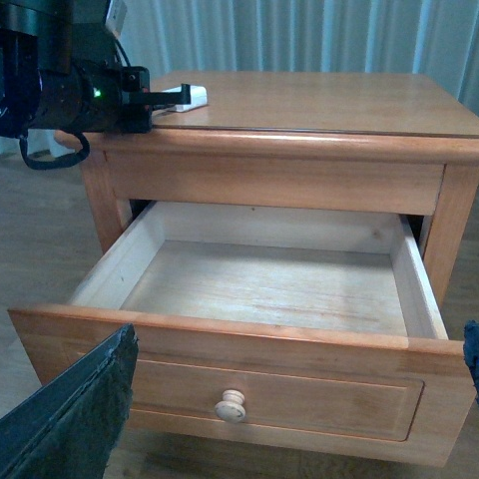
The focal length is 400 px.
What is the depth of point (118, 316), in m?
0.310
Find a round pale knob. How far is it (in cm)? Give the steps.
Position in the image: (231, 409)
Opposite edges: (230, 390), (230, 422)
Apparent span = 422 − 390 = 32 px
Actual span ≈ 2.4 cm
Depth = focal length × actual span / apparent span = 400 × 2.4 / 32 = 30.0 cm
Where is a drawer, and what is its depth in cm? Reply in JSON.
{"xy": [298, 309], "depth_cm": 47.1}
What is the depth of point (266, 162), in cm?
43.0
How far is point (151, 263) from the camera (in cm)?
54.5
